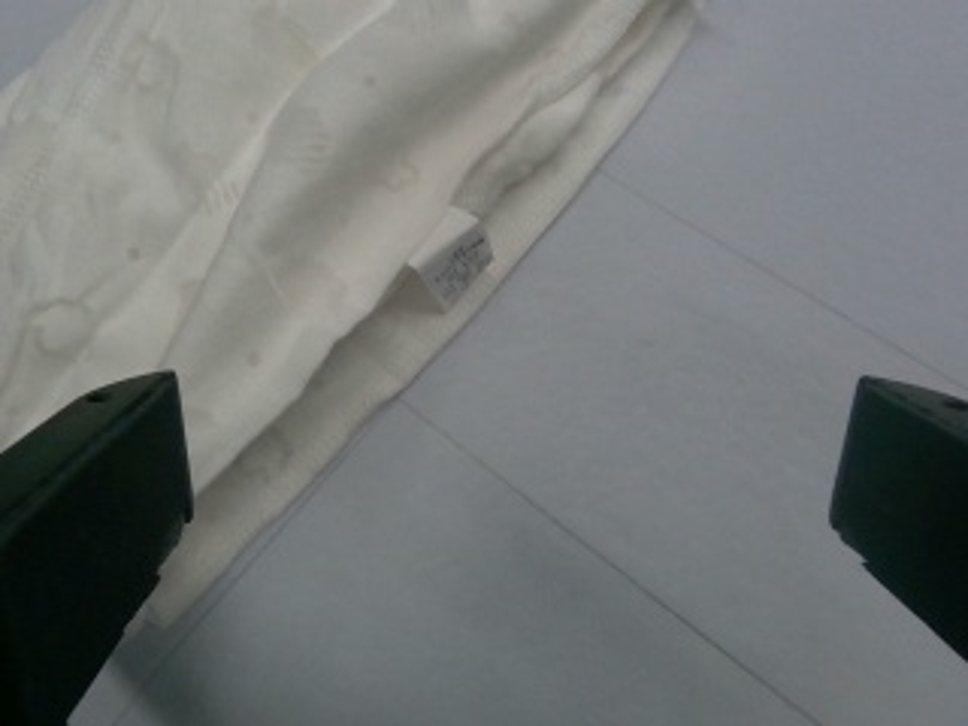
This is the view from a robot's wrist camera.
The small white label @ <455, 255> is approximately 2.0 cm in width.
The z-distance from the camera to the cloth @ <176, 207> is 15.2 cm.
